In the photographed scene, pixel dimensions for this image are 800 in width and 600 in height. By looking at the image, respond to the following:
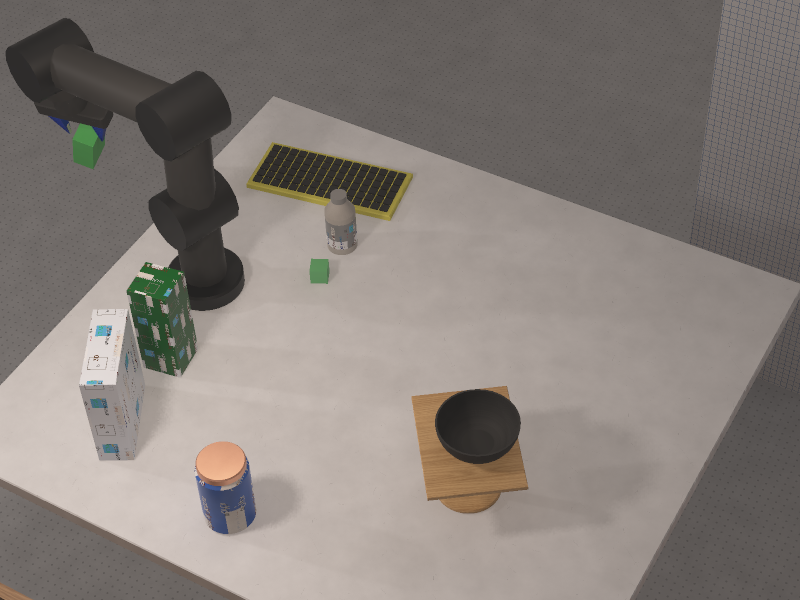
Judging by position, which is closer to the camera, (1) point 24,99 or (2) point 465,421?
(2) point 465,421

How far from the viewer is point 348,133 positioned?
10.814 feet

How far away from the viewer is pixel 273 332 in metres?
2.931

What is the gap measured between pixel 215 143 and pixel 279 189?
4.488 feet

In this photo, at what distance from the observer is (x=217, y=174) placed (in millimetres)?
2855

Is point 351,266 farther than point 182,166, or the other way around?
point 351,266

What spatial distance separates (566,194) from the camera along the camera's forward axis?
4308 millimetres

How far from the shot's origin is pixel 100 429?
8.797ft

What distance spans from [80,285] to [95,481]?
1491 mm

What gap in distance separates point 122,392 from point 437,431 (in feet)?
1.732

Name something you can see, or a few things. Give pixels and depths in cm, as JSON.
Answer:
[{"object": "keyboard", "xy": [327, 175], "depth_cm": 318.7}, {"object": "block", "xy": [86, 146], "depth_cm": 305.6}]

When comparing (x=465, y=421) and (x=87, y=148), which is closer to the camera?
(x=465, y=421)

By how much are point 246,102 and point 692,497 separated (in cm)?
177.5

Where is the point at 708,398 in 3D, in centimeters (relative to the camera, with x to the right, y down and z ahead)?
(53.2, 17.0, 279.6)

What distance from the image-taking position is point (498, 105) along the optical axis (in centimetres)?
456.4

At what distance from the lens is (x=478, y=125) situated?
4.508 meters

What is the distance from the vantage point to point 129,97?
2.714 meters

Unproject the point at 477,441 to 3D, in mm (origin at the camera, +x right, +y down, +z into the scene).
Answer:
(123, 225, 2584)
